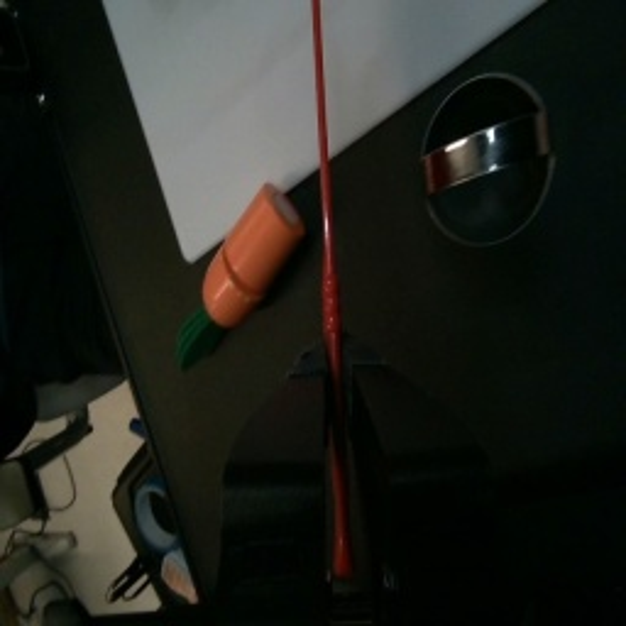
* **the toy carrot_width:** 3.7 cm
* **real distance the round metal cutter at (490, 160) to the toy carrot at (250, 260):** 14.2 cm
